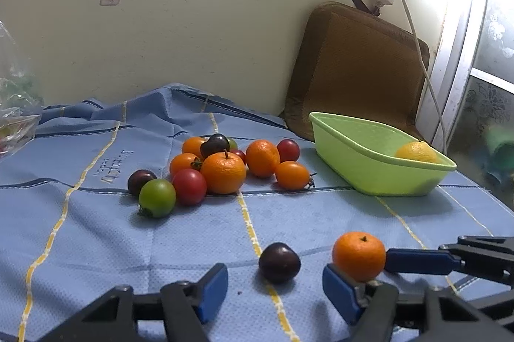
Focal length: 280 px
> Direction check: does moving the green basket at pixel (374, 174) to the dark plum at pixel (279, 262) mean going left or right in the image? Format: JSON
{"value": "left"}
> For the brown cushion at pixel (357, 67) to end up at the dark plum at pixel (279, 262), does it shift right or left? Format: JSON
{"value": "left"}
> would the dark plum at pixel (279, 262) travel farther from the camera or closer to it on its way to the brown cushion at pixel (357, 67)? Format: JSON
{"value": "farther"}
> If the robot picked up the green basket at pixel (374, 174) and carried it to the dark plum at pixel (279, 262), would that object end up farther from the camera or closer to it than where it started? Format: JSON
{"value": "closer"}
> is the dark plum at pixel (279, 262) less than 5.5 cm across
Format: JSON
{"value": true}
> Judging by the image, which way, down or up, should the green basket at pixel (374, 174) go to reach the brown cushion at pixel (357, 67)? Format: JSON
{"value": "up"}
